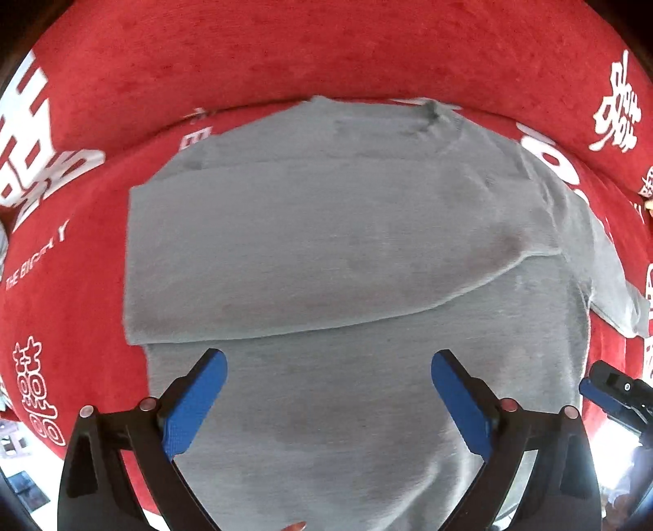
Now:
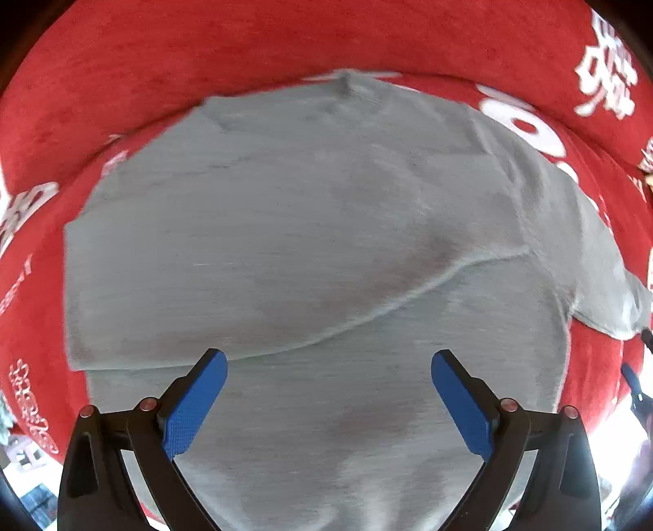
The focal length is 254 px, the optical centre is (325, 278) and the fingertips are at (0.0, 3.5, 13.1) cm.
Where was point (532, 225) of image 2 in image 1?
[561, 234]
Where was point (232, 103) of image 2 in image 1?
[339, 106]
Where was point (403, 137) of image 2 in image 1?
[476, 160]
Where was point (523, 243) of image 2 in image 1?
[557, 246]
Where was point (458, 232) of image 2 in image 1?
[520, 233]
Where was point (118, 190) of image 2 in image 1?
[213, 159]
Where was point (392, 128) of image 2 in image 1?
[468, 152]
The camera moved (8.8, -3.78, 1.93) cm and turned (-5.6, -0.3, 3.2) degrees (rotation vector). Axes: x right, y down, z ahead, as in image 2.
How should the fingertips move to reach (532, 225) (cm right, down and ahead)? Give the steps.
Same point in image 1: (561, 234)
Lens distortion: too large to triangulate
Depth ≈ 16.9 cm
Right of the camera ≈ 18.9 cm
Down from the camera ≈ -4.8 cm
Offset = (right, down, depth) − fingertips = (18.9, -4.8, 16.9) − (0.0, 3.5, 13.1) = (18.9, -8.3, 3.8) cm
If I closed now, would that point be between the fingertips? no
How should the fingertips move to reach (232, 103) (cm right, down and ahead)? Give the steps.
Same point in image 1: (339, 106)
Lens distortion: too large to triangulate
Depth ≈ 17.1 cm
Right of the camera ≈ -8.0 cm
Down from the camera ≈ -15.1 cm
Offset = (right, down, depth) − fingertips = (-8.0, -15.1, 17.1) − (0.0, 3.5, 13.1) = (-8.0, -18.6, 4.0) cm
If I closed now, would that point be between the fingertips? no
